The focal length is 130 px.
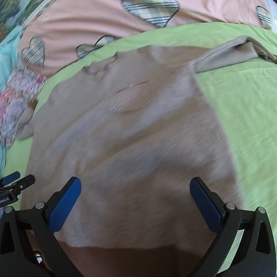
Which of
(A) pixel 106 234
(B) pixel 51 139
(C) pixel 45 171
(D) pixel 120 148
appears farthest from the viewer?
(B) pixel 51 139

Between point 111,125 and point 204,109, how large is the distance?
166mm

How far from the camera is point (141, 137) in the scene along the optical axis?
0.660ft

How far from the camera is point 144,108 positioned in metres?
0.235

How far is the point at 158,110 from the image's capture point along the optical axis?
215 millimetres

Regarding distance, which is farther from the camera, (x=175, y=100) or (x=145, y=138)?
(x=175, y=100)

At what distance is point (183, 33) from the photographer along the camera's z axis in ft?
1.108

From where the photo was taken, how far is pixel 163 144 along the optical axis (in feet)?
0.531

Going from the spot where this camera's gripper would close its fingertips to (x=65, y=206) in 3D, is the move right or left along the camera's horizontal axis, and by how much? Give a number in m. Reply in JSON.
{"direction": "left", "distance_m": 0.050}

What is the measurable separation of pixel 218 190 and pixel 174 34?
486 mm

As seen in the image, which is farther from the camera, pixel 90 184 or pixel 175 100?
pixel 175 100

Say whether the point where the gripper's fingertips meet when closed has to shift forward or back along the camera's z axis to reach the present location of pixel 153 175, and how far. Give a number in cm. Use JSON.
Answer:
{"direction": "forward", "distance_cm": 3.1}

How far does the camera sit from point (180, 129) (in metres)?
0.165

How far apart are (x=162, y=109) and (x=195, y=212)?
0.161 m

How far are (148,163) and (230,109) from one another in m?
0.152

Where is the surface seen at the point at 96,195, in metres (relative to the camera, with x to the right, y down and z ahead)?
(-0.059, 0.081, 0.171)

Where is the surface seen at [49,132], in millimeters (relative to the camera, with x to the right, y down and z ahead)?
(-260, -19, 327)

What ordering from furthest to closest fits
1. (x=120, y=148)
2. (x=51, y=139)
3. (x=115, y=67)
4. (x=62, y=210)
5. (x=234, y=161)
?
1. (x=115, y=67)
2. (x=51, y=139)
3. (x=120, y=148)
4. (x=234, y=161)
5. (x=62, y=210)

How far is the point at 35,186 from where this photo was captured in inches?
9.11

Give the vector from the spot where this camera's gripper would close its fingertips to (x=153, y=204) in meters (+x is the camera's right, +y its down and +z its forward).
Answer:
(0.020, 0.037, 0.011)

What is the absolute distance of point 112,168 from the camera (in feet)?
0.588

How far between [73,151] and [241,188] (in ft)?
0.885

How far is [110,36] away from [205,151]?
542 millimetres

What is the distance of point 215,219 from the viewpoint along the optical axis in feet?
0.199

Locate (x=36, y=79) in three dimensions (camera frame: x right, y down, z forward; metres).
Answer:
(-0.579, -0.348, 0.536)

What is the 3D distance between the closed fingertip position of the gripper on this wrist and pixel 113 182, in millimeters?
60

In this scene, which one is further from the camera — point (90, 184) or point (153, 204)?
point (90, 184)
